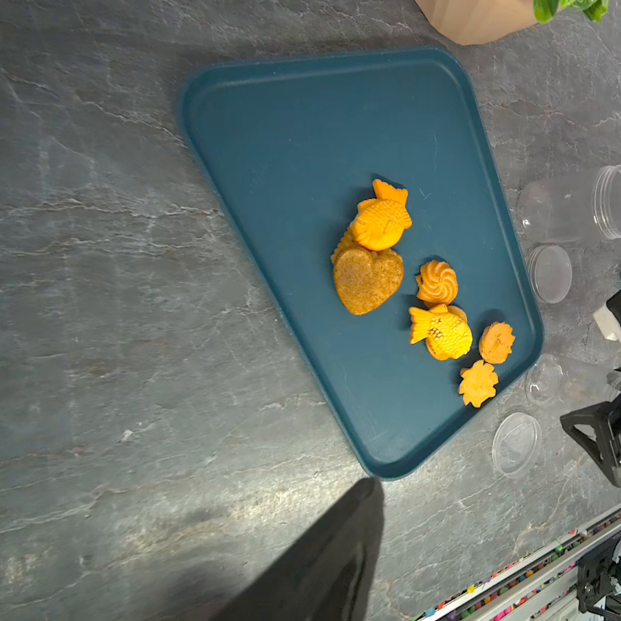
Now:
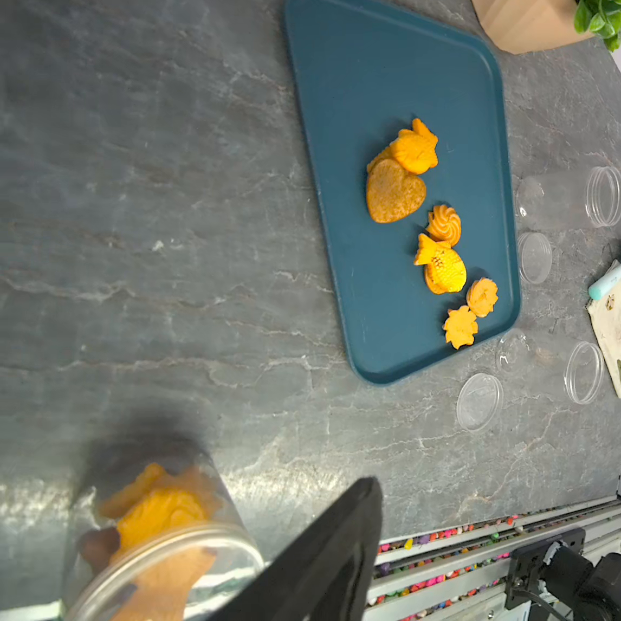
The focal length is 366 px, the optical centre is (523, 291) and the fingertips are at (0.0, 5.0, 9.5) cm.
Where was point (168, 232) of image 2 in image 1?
[133, 417]
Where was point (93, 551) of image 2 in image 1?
out of view
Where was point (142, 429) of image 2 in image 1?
[172, 603]
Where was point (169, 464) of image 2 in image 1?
out of view
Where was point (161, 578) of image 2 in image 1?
out of view
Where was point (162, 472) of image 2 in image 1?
out of view
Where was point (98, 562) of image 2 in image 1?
out of view
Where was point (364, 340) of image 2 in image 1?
[376, 434]
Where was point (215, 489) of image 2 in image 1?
out of view
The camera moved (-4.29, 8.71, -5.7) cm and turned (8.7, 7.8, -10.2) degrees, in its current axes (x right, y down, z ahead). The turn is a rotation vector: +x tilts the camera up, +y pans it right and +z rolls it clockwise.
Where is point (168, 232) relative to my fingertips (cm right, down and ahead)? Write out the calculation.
Match in image 1: (133, 417)
Lens distortion: small
Corrected for the turn = (133, 417) rotated by (-8.7, -7.8, 10.2) degrees = (-50, 417)
Shift in x = -50 − 168 = -218 px
Pixels from centre = -50 − 523 = -573 px
Depth = (focal length × move right − pixels from centre × move ahead) ÷ shift = (366 × (-4.29) − (-573) × (-5.7)) ÷ (-218) = (-1570.14 − 3266.1) ÷ (-218) = -4836.24 ÷ (-218) = 22.2 cm
Right of the camera ≈ -21.7 cm
Down from the camera ≈ -3.3 cm
From the fingertips = (right, down, depth) − fingertips = (-21.7, -3.3, 22.2) − (0.0, 5.0, 9.5) = (-21.7, -8.3, 12.7) cm
Would the fingertips close on that exact spot? no
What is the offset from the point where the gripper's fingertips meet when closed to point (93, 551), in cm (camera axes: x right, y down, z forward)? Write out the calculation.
Match in image 1: out of view, so can't triangulate
Estimated depth ≈ 17.2 cm
Right of the camera ≈ -20.3 cm
Down from the camera ≈ 11.5 cm
From the fingertips = (right, down, depth) − fingertips = (-20.3, 11.5, 17.2) − (0.0, 5.0, 9.5) = (-20.3, 6.5, 7.7) cm
Would the fingertips close on that exact spot? no
